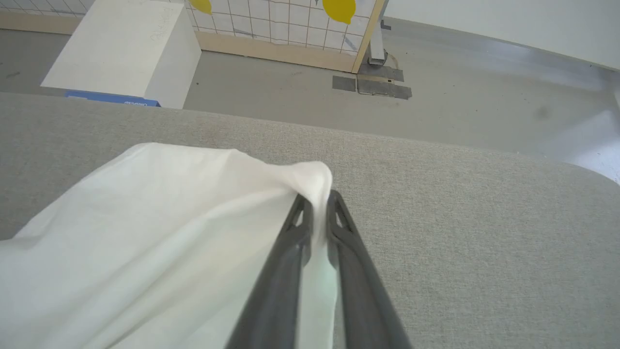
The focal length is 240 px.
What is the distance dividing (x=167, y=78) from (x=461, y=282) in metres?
0.666

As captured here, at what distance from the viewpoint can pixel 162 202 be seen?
18.3 centimetres

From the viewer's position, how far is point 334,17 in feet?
1.911

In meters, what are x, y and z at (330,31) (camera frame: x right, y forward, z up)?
(0.053, 0.619, 0.369)

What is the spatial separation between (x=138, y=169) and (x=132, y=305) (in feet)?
0.324

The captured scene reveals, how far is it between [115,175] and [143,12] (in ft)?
2.005

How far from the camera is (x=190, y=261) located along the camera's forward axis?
0.168m

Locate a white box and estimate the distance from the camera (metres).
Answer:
(121, 49), 0.521 metres

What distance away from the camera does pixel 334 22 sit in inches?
23.41

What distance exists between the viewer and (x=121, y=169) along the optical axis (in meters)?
0.186

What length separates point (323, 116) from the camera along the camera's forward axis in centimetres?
68.3

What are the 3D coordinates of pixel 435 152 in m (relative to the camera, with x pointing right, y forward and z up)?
(0.134, 0.254, 0.022)

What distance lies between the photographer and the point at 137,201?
0.182 metres

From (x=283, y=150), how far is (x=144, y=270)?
0.470 ft

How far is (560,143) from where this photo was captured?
74.1 centimetres

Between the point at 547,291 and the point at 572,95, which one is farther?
the point at 572,95

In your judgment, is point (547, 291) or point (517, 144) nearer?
point (547, 291)

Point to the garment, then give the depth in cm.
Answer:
(145, 233), 17.5 cm

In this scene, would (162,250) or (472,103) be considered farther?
(472,103)
